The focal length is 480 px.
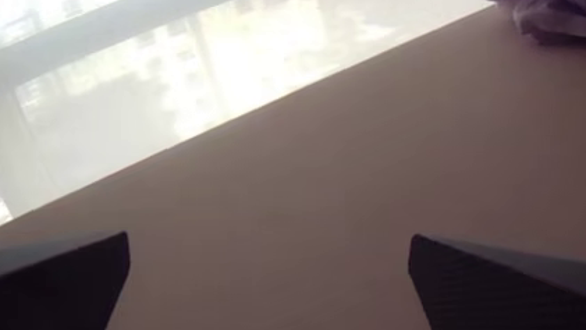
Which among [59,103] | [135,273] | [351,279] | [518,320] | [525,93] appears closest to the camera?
[518,320]

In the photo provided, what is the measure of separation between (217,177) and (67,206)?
16.8 cm

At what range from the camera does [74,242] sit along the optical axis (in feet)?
0.286

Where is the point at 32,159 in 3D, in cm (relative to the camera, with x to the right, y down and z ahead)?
(-38.6, -0.2, 64.1)

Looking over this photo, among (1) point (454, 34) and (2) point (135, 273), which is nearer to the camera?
(2) point (135, 273)

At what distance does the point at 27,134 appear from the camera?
62.9cm

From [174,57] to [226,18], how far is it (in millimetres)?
102

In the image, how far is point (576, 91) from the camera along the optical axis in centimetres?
40.2

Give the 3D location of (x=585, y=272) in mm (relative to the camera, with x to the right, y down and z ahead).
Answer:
(45, 17, 63)

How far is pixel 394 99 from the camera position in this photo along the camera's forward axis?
19.44 inches

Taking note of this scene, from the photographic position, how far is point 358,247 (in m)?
0.304

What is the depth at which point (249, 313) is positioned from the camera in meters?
0.273

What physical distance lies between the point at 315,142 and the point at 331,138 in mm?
16

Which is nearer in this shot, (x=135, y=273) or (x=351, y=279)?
(x=351, y=279)

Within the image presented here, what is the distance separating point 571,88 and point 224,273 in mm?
360

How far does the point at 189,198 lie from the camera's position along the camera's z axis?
1.370 feet

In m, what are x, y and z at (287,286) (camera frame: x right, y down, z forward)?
(-0.003, 0.074, 0.287)

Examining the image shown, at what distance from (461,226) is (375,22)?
627mm

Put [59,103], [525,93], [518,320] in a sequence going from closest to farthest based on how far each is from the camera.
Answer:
[518,320], [525,93], [59,103]

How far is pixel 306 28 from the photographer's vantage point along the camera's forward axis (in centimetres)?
78.4

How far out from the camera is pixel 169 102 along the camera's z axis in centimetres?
71.3

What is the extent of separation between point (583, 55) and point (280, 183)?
14.75 inches
